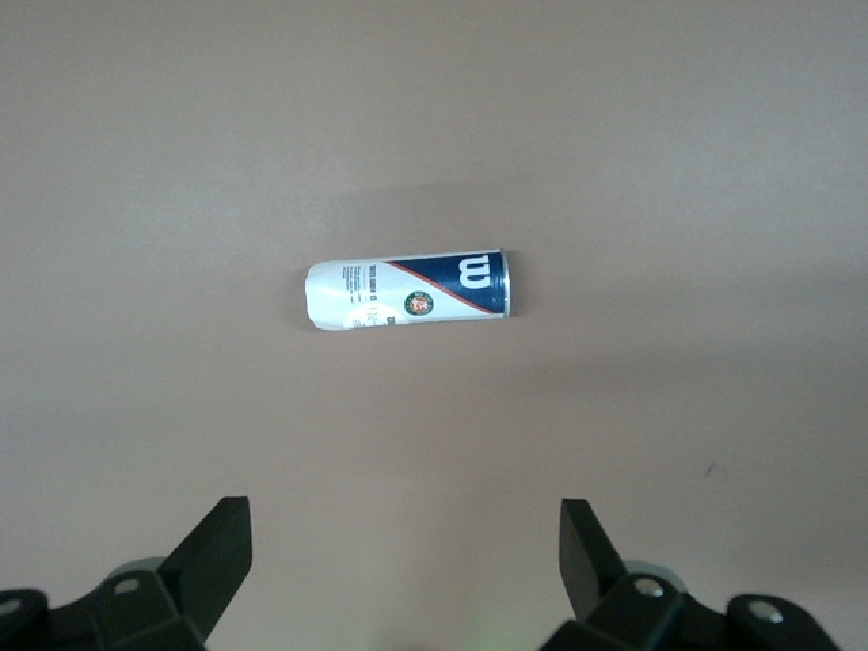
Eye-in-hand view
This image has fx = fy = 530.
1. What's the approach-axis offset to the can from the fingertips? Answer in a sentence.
The axial distance from the jaws to the can is 38.5 centimeters.
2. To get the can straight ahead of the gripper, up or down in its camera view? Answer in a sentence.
To face the can head-on, the arm should shift in its camera frame up.
